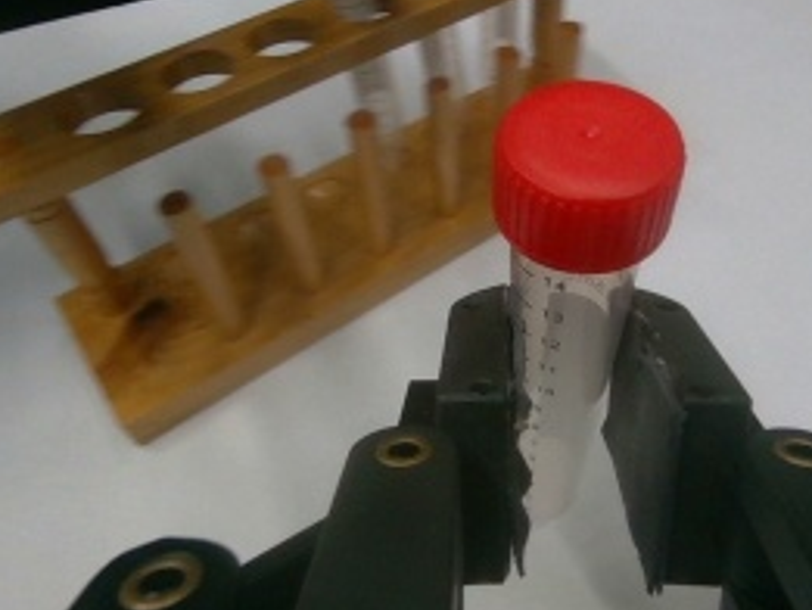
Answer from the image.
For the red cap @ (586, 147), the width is 0.019 metres.
